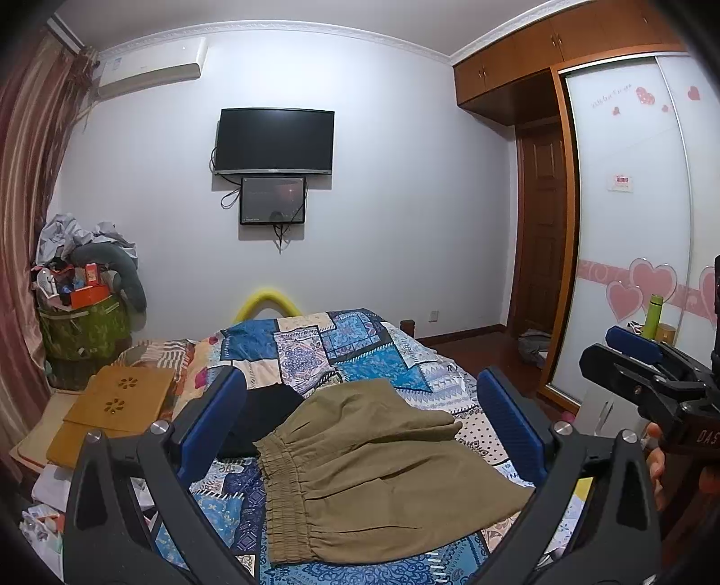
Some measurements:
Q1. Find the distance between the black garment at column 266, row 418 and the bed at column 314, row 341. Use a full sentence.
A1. The distance separating the black garment at column 266, row 418 and the bed at column 314, row 341 is roughly 0.40 meters.

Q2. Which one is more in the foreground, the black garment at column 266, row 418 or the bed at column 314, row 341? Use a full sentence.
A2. Of the black garment at column 266, row 418 and the bed at column 314, row 341, nearest the camera position is the black garment.

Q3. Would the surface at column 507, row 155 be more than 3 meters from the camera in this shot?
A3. No

